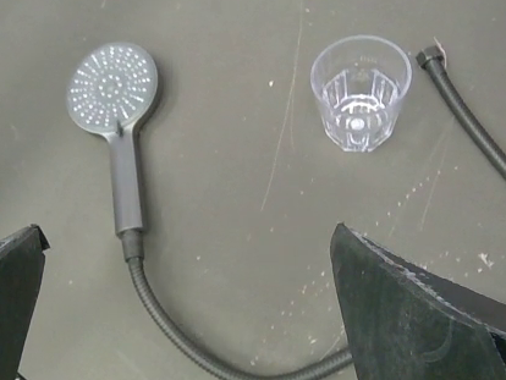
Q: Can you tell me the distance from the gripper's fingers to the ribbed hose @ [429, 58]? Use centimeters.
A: 42.9 cm
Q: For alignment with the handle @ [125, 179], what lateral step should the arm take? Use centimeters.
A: 7.8 cm left
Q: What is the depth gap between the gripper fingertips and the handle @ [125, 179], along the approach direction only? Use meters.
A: 0.253 m
